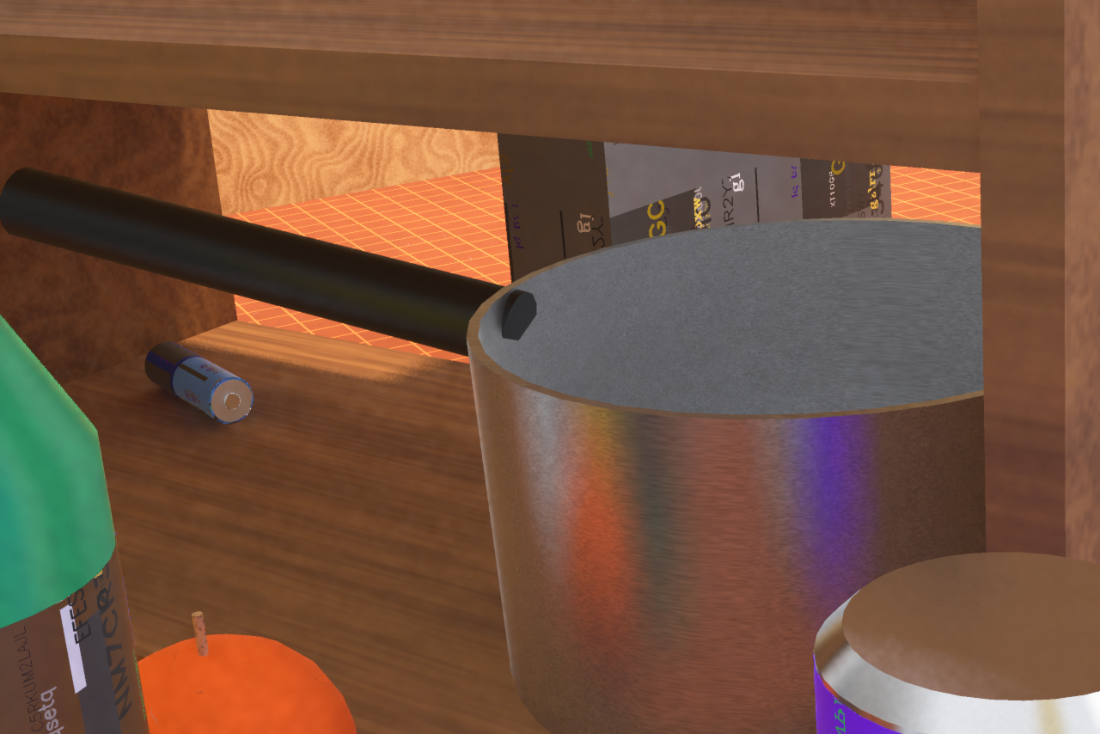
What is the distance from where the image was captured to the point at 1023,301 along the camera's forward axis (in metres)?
0.329

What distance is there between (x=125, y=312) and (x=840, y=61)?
0.516 metres

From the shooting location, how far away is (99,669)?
0.338m

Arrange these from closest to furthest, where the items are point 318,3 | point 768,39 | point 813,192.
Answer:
point 768,39, point 318,3, point 813,192

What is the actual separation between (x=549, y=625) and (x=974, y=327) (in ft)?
0.547

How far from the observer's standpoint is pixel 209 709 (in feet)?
1.395

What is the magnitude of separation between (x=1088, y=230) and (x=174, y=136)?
55.9cm

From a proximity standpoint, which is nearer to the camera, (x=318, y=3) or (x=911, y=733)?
(x=911, y=733)

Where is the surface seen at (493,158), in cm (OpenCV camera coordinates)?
(-3.5, -12.9, 118.9)

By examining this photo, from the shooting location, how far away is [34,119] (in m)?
0.765

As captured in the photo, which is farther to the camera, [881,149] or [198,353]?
[198,353]

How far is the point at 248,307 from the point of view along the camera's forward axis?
93.7cm

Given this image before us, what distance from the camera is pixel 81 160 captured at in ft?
2.575

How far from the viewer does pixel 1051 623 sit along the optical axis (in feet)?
0.850

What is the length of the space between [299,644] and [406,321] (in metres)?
0.097

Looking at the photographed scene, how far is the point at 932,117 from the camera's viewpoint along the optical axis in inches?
13.00

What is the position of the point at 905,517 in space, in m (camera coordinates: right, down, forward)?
(0.077, 0.033, 0.418)
